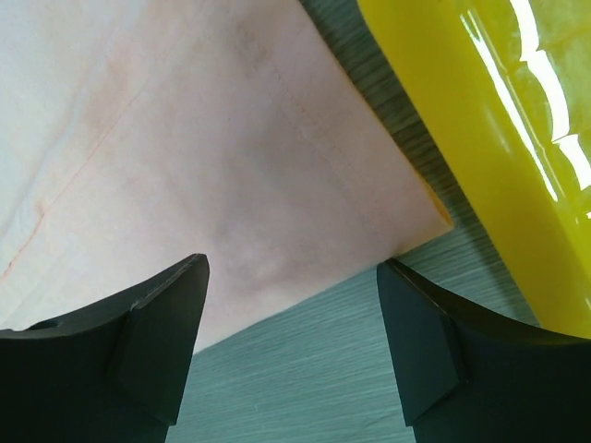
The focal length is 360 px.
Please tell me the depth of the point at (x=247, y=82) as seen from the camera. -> About 133 millimetres
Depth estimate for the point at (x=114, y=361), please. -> About 76 millimetres
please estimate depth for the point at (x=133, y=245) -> About 188 millimetres
